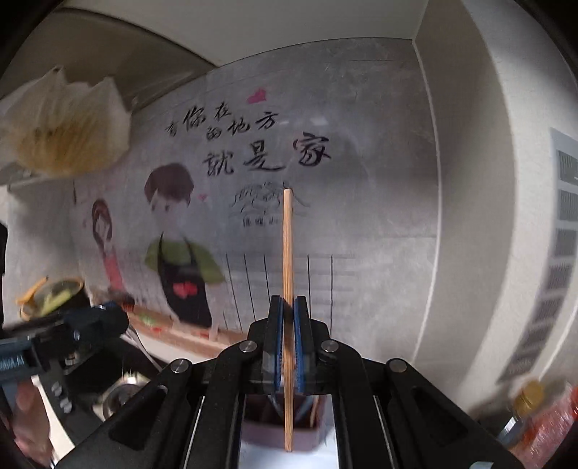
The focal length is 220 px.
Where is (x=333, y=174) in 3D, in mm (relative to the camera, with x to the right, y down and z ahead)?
(71, -110, 329)

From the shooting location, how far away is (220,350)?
0.515m

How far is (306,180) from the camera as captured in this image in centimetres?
34.4

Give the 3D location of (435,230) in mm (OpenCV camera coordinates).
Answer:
(239, -24, 304)

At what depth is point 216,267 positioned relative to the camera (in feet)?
1.468

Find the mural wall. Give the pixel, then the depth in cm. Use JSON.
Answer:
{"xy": [361, 180], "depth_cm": 32.0}

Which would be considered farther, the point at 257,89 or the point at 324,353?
the point at 257,89

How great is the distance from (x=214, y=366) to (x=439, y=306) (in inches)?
13.90

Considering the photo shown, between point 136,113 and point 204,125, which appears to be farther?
point 136,113

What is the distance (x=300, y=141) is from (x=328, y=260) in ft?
0.664

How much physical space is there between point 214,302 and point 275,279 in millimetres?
175

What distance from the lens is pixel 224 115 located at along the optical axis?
0.346 m

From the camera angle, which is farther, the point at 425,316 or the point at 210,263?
the point at 210,263

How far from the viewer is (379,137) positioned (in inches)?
11.43

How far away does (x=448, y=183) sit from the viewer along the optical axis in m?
0.251

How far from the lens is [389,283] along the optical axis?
1.157ft

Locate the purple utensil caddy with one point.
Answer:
(275,438)

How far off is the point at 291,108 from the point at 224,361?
361 mm

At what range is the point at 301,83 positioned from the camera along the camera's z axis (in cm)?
29.5
